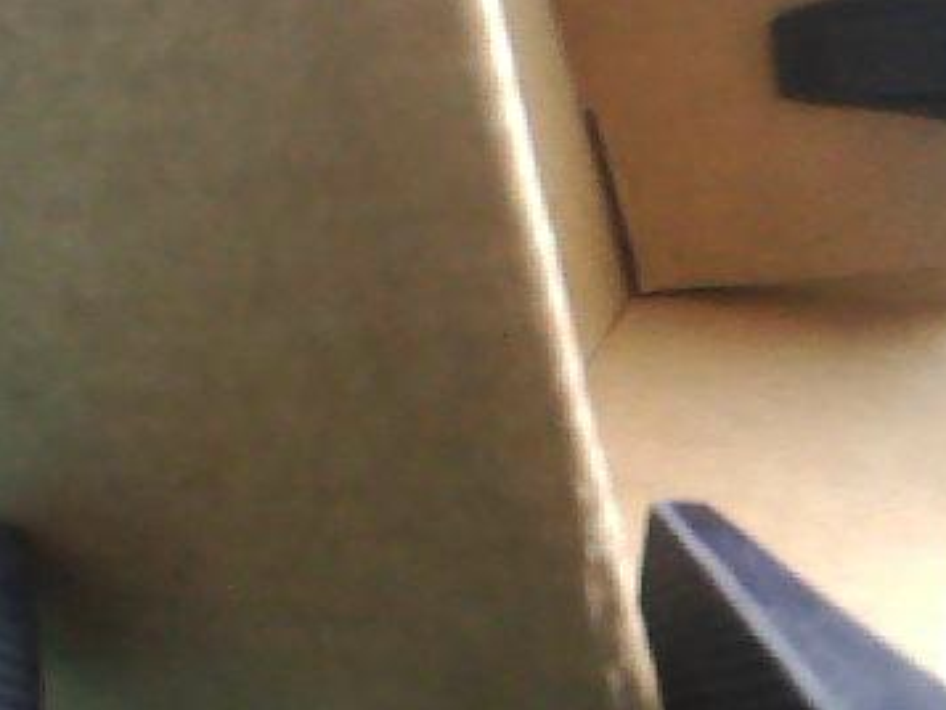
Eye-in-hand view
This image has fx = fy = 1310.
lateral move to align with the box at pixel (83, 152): 0.8 in to the left.
